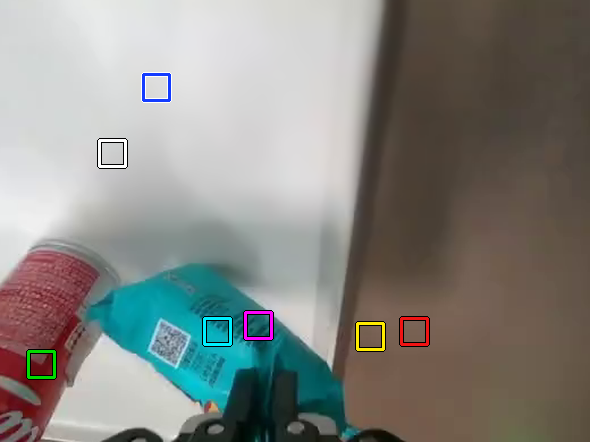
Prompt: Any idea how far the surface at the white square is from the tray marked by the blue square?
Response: Around 39 mm

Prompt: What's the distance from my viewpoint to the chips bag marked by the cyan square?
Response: Around 158 mm

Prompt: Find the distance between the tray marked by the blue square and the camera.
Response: Around 167 mm

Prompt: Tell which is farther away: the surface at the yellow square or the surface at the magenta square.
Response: The surface at the yellow square

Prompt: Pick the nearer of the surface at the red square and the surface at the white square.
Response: The surface at the white square

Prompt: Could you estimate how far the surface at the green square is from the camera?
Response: Around 181 mm

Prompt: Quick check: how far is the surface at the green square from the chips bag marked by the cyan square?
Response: Around 85 mm

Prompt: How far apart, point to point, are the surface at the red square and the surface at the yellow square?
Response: Around 25 mm

